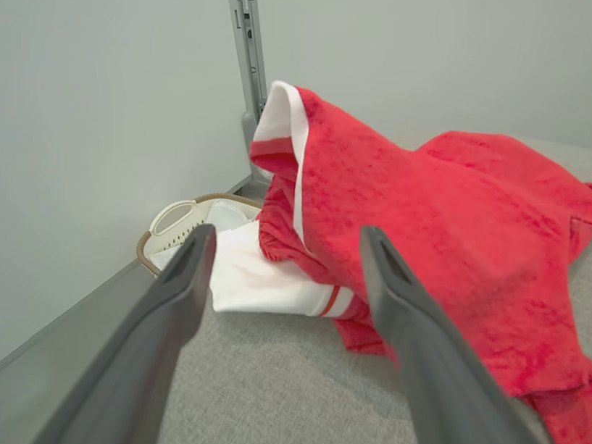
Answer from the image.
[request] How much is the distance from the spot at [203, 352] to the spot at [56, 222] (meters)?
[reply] 0.445m
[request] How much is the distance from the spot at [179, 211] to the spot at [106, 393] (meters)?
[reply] 0.736m
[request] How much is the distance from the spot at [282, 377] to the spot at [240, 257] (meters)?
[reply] 0.080m
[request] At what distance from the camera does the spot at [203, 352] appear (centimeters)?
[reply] 23.5cm
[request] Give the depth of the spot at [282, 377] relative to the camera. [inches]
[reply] 8.3in
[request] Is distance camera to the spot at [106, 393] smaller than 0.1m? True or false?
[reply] True
